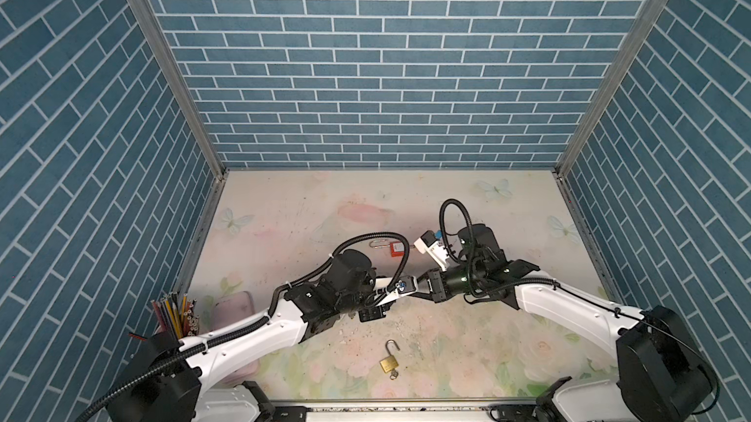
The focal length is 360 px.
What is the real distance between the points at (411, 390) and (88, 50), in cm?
96.2
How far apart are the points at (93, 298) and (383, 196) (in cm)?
76.4
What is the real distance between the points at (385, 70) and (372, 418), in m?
0.855
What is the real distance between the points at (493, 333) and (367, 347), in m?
0.310
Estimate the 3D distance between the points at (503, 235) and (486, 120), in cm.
36.1
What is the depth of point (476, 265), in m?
0.674
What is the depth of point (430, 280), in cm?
75.4
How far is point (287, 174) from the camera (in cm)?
123.3
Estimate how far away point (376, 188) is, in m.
1.204
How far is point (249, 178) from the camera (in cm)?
122.6
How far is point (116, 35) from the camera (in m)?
0.794
